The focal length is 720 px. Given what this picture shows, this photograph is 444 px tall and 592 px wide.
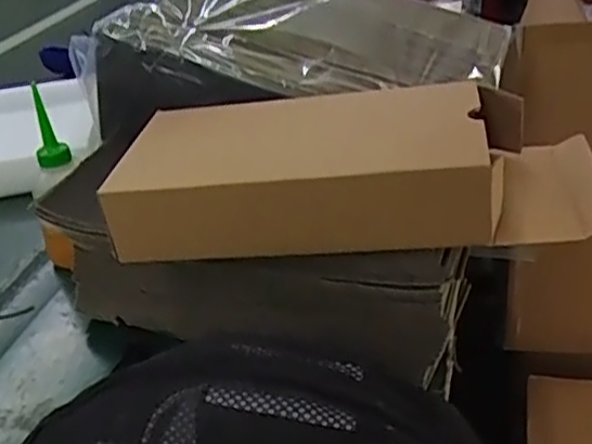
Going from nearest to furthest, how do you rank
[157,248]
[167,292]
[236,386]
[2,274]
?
[236,386] → [157,248] → [167,292] → [2,274]

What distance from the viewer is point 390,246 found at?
437mm

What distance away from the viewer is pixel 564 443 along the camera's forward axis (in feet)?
3.31

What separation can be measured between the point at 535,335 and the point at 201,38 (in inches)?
29.12

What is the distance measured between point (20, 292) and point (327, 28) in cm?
35.2

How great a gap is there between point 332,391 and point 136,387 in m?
0.11

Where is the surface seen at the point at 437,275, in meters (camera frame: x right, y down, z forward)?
(0.089, 0.034, 0.456)

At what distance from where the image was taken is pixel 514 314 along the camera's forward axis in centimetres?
106.1

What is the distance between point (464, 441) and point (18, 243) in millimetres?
517

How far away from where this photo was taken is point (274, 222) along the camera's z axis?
44.0 centimetres

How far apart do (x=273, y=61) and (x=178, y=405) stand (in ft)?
0.96

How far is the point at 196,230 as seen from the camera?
448 mm

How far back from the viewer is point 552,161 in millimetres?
495

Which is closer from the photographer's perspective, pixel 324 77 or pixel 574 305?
pixel 324 77

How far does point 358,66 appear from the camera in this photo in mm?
589

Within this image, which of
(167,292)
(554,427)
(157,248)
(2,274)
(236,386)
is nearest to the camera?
(236,386)

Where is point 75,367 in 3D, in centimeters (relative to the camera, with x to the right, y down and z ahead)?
(-16.8, 11.1, 54.8)

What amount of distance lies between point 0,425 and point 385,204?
1.022ft

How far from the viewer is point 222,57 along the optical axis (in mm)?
543

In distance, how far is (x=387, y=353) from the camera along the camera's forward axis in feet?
1.80

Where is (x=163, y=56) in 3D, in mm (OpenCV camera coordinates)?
(-101, -125, 548)

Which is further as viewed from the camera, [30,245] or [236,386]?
[30,245]

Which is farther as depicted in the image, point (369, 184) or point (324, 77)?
point (324, 77)
